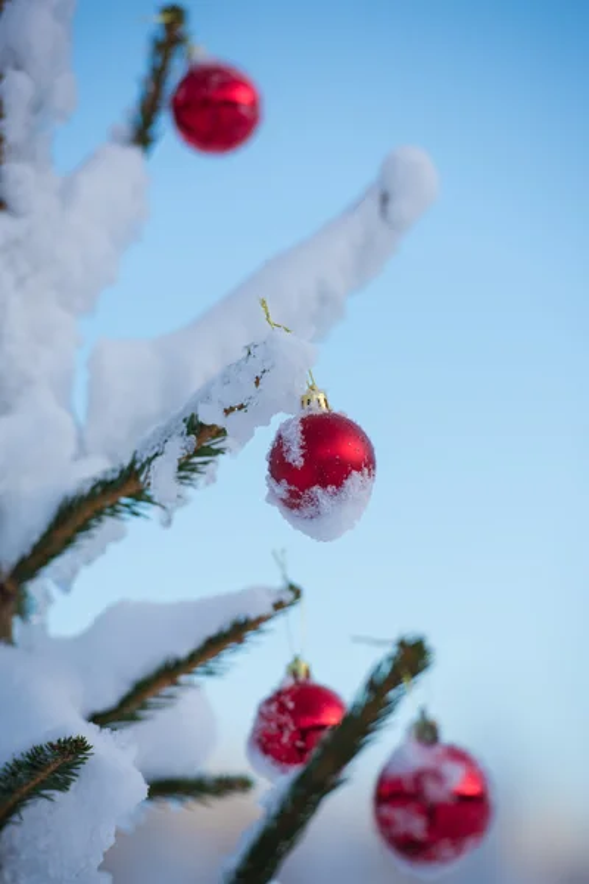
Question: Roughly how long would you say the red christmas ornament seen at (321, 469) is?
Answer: 7.2 cm

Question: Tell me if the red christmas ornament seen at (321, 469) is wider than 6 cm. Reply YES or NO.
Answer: NO

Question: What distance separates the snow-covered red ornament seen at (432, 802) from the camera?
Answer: 58.5 cm

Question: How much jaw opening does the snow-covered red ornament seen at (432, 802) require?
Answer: 6.6 cm

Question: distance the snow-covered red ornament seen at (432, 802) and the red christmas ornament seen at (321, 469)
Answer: 23.2 cm

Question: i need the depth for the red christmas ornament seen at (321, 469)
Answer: 47.2 cm

